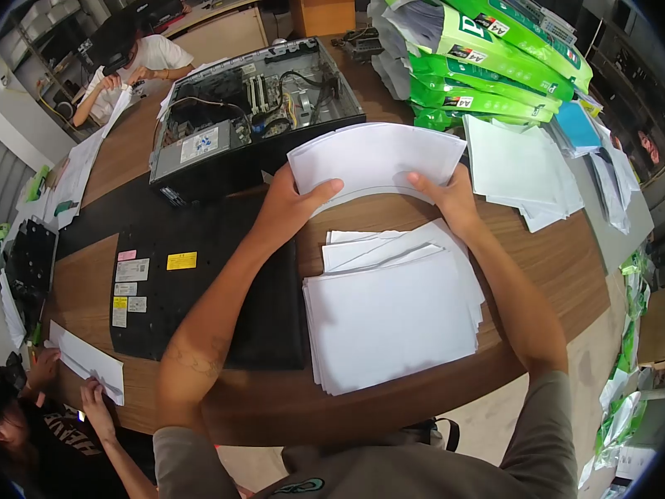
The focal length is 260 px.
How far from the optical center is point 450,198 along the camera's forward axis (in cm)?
30.8

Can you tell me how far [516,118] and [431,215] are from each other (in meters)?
0.31

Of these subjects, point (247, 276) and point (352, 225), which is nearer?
point (247, 276)

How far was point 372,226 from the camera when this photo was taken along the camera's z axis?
0.38 metres

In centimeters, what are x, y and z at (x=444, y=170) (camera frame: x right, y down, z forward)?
(15.0, -10.3, 30.5)

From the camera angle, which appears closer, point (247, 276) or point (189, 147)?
point (247, 276)

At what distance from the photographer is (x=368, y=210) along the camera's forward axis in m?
0.39

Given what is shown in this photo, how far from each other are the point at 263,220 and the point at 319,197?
0.07 metres

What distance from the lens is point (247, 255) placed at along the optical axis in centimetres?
28.6

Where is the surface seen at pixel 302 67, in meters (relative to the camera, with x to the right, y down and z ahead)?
(-0.074, -0.470, 0.537)

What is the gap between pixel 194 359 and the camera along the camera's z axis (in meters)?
0.25

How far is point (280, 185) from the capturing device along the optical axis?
0.29 m

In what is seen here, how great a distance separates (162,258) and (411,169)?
1.343 ft

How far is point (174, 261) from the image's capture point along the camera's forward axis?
0.35 m

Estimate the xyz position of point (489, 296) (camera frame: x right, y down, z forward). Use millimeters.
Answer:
(233, 70, 322)

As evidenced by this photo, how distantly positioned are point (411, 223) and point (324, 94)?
13.38 inches

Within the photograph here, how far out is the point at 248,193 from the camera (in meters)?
0.41

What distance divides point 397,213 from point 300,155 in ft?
0.61

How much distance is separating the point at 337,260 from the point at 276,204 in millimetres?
122

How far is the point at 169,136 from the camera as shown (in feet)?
1.35
